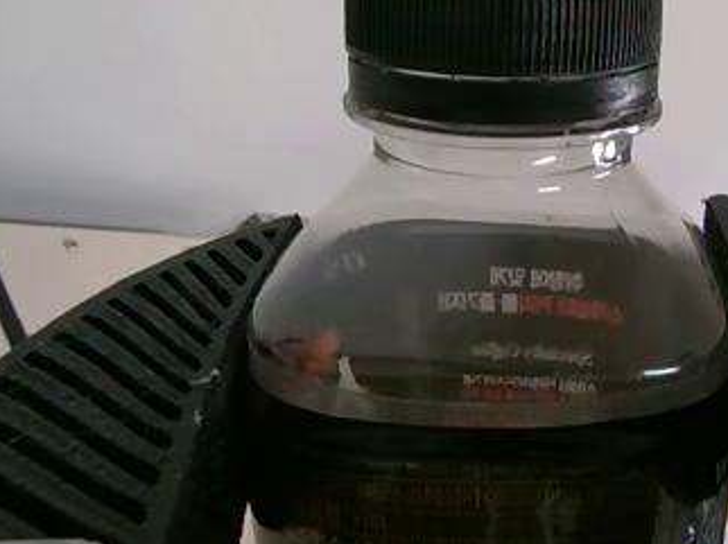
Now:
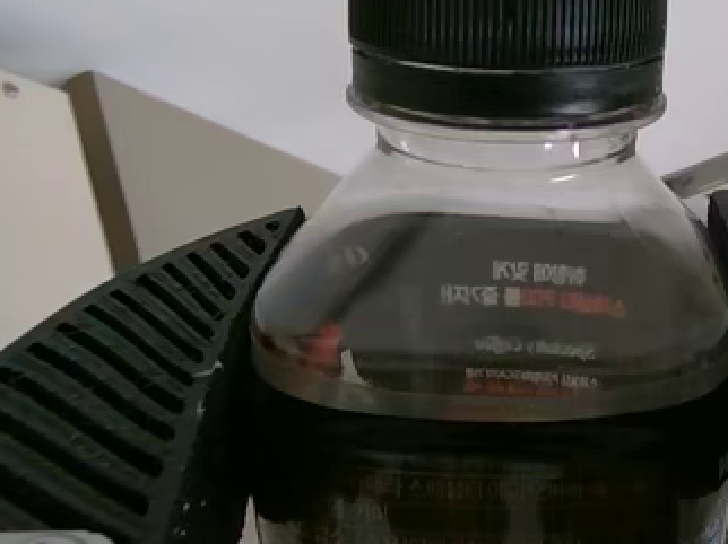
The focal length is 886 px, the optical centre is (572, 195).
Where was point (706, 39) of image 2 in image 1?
out of view
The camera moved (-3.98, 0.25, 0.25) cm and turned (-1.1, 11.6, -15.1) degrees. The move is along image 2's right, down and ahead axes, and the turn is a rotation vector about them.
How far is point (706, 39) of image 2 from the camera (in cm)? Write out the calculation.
Match in image 1: out of view, so can't triangulate
Estimated depth ≈ 131.4 cm
